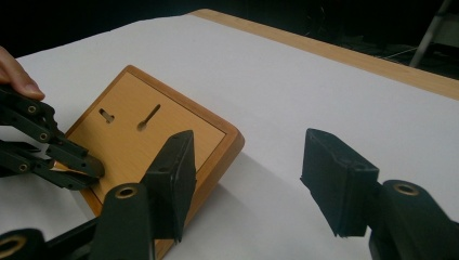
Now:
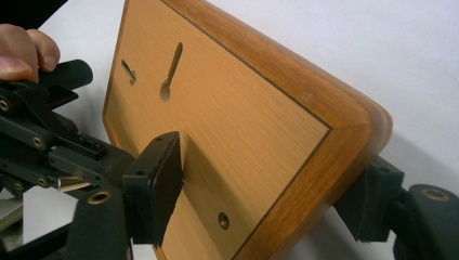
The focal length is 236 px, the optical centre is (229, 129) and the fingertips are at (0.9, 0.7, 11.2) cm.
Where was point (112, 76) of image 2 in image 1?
[83, 117]
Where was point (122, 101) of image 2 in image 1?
[93, 132]
